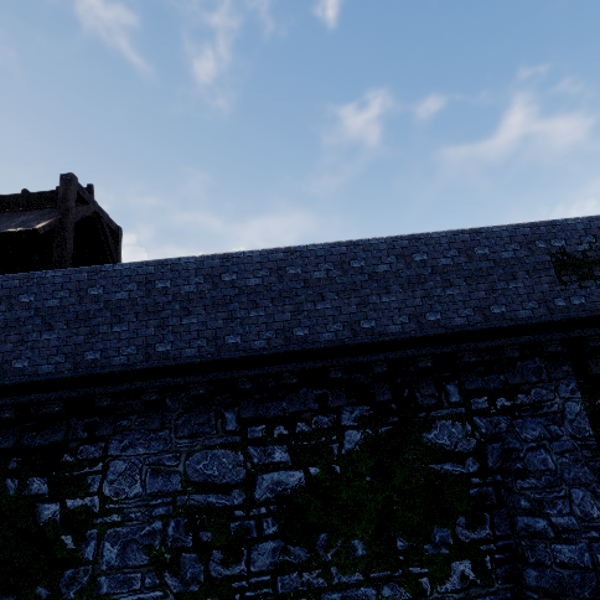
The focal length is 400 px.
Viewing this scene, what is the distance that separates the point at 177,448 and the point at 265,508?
226 centimetres

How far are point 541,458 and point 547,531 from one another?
4.32ft

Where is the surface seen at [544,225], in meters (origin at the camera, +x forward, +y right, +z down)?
(9.53, 6.04, -1.83)

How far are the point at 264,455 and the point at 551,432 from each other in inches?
238

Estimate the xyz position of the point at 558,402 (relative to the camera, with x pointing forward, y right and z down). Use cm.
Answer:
(857, 584, 232)

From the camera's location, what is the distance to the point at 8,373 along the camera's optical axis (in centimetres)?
866

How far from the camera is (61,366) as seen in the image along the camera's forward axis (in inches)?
342

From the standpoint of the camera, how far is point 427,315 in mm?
8838

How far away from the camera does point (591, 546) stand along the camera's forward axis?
6.66 meters

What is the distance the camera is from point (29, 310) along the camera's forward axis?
9.14m

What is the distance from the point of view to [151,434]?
8624 mm

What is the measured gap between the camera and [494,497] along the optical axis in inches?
313

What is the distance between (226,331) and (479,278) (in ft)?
19.5

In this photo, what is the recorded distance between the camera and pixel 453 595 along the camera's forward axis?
740 centimetres

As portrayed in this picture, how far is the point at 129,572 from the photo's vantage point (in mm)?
7749

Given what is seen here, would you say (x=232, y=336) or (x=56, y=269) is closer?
(x=232, y=336)

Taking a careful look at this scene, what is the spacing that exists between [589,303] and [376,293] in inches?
194

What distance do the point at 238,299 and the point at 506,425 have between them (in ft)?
21.6

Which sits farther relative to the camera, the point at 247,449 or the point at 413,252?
the point at 413,252

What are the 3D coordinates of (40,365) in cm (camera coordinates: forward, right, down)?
(870, -551, 141)

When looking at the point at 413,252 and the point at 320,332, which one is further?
the point at 413,252
